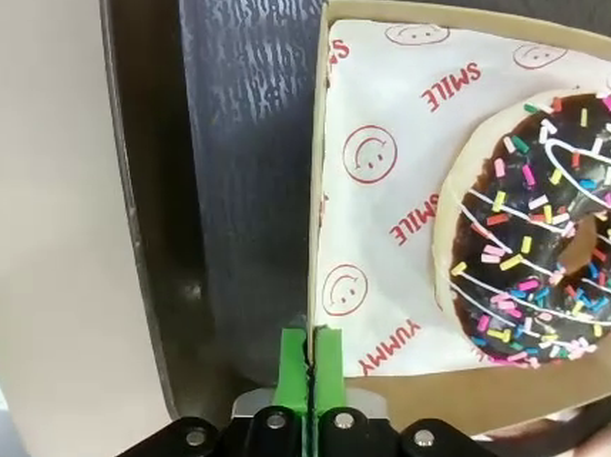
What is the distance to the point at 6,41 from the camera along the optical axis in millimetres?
351

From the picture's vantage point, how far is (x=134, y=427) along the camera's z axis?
494 mm

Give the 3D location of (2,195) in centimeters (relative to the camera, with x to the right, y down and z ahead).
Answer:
(-26.5, -2.7, 39.8)

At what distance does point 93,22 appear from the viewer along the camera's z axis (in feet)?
1.147

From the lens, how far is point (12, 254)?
0.419 meters

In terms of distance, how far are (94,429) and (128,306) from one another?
0.561 feet

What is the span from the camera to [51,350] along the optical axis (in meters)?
0.457

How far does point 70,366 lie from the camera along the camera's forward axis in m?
0.464

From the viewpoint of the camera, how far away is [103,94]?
14.61 inches

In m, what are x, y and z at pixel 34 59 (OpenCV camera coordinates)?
(-0.215, -0.135, 0.357)

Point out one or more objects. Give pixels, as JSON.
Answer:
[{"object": "brown cardboard box", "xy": [331, 144]}]

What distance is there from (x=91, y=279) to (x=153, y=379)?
11.6cm

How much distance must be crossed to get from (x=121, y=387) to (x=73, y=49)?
0.320m

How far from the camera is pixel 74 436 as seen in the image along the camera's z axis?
50.0cm
